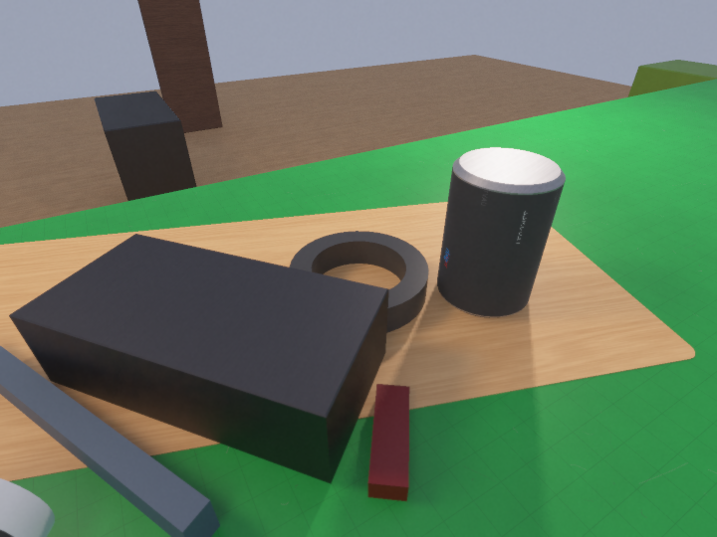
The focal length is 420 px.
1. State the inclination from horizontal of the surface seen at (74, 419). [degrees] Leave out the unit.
0
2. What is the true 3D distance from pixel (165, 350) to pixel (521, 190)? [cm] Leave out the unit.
22.3
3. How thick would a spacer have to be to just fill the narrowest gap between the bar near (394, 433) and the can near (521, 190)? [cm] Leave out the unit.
9.3
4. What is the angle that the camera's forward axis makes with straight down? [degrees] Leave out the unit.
55
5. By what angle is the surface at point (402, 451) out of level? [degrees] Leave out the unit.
0
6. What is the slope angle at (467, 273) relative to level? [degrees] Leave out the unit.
90
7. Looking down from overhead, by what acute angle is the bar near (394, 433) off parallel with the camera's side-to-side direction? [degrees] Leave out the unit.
84
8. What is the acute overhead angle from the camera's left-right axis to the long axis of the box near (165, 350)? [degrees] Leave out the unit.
20
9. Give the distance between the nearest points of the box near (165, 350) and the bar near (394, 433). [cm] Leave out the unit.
0.5
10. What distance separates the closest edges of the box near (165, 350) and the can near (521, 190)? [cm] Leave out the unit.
7.2
